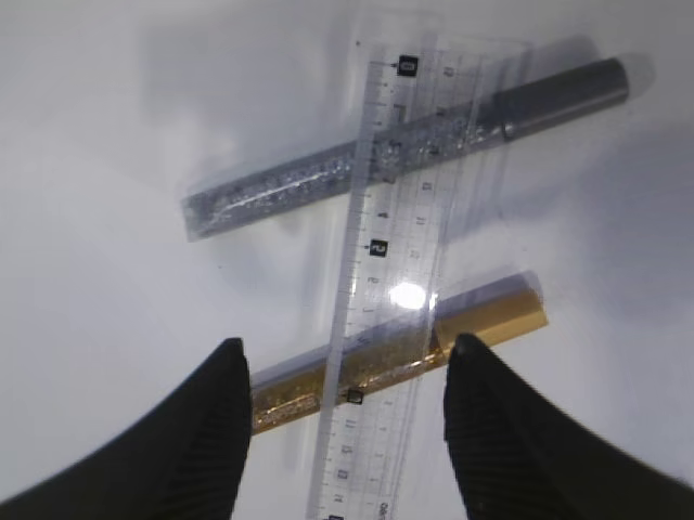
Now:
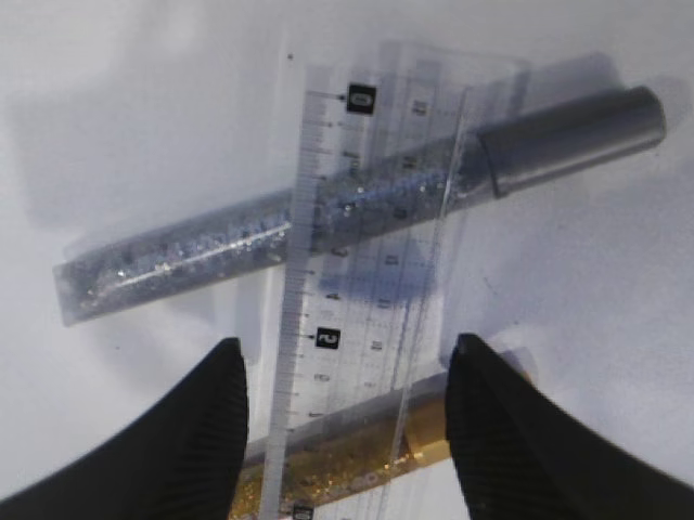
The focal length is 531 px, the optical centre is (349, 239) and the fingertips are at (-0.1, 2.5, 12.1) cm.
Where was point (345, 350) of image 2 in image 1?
[391, 258]
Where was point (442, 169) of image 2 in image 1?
[464, 117]
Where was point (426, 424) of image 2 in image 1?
[452, 327]
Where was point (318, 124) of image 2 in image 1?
[377, 84]
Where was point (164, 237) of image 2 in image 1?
[263, 174]
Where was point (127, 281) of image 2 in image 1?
[236, 203]
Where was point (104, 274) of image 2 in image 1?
[220, 200]
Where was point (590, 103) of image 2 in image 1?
[575, 70]
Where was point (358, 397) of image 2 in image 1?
[400, 296]
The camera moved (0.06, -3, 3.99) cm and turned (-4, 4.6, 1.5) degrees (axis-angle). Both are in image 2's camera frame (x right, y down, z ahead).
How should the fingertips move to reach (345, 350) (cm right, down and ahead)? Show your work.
In image 1: (391, 258)
Lens distortion: small
Without the rotation = (391, 258) rotated by (4, -4.6, -1.5) degrees = (348, 220)
Parallax in y = 220 - 350 = -130 px
Pixels from centre = 220 - 239 = -19 px
Depth = (focal length × move down - pixels from centre × move ahead) / parallax = (531 × (-3) - (-19) × 3.99) / (-130) = (-1593 - (-75.81)) / (-130) = -1517.19 / (-130) = 11.7 cm
Right of the camera = (x - centre x) × depth / focal length = (345 - 349) × 11.7 / 531 = -0.1 cm
Down from the camera = (y - centre y) × depth / focal length = (350 - 239) × 11.7 / 531 = 2.4 cm
From the fingertips = (right, down, depth) - fingertips = (-0.1, 2.4, 11.7) - (-0.1, 2.5, 12.1) = (0.0, -0.1, -0.4) cm
If I closed now, would that point be between the fingertips? yes
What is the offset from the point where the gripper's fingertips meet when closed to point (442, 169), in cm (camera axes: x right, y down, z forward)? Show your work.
In image 1: (464, 117)
Lens distortion: small
Without the rotation = (464, 117) rotated by (4, -4.6, -1.5) degrees = (418, 77)
Parallax in y = 77 - 169 = -92 px
Pixels from centre = 77 - 239 = -162 px
Depth = (focal length × move down - pixels from centre × move ahead) / parallax = (531 × (-3) - (-162) × 3.99) / (-92) = (-1593 - (-646.38)) / (-92) = -946.62 / (-92) = 10.3 cm
Right of the camera = (x - centre x) × depth / focal length = (442 - 349) × 10.3 / 531 = 1.8 cm
Down from the camera = (y - centre y) × depth / focal length = (169 - 239) × 10.3 / 531 = -1.4 cm
From the fingertips = (right, down, depth) - fingertips = (1.8, -1.4, 10.3) - (-0.1, 2.5, 12.1) = (1.9, -3.9, -1.8) cm
If I closed now, would that point be between the fingertips? no
